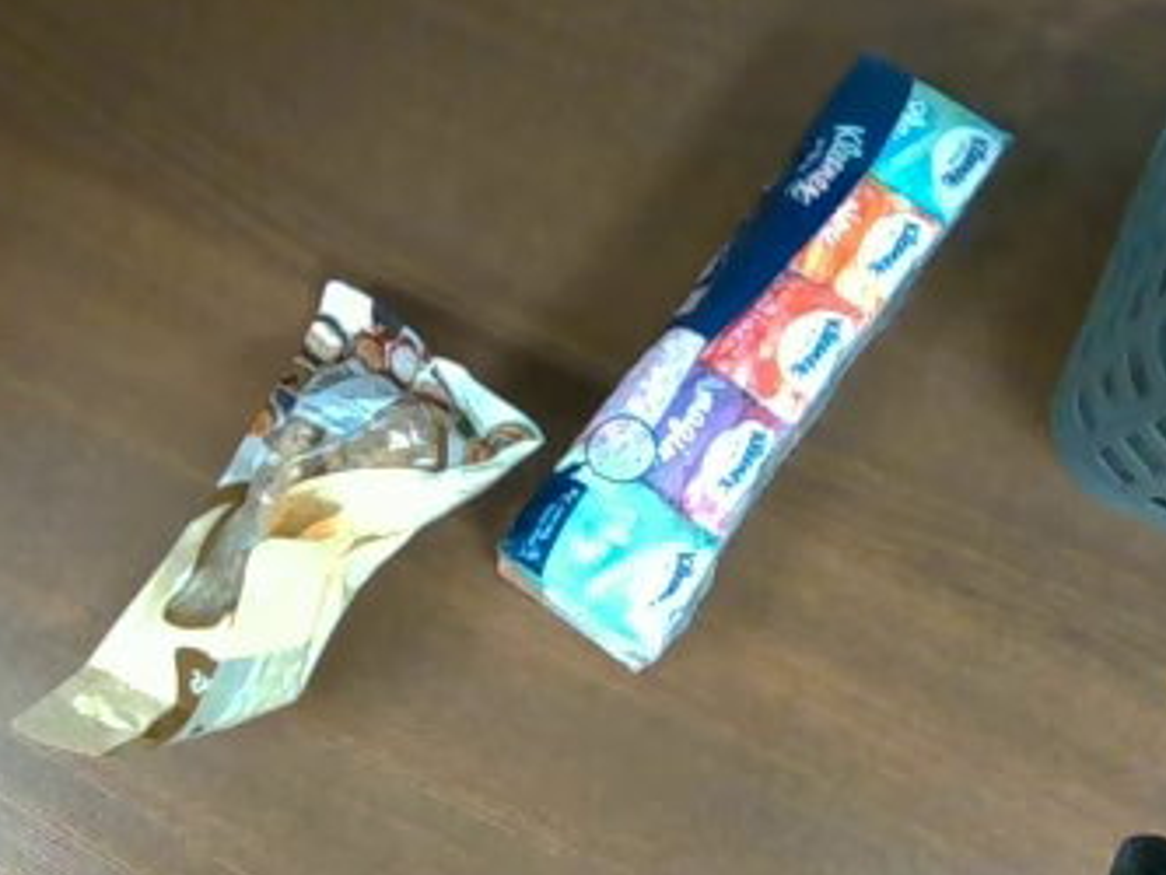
If the colourful tissue pack located at [611, 547] tows the gold snack wrapper located at [386, 439] behind it, which way is the pair heading in the image, right or left?
Answer:
right
Is the list [the gold snack wrapper located at [386, 439], the colourful tissue pack located at [611, 547]] already sorted by image x from largest to smallest, with x growing rightward?
Answer:
no
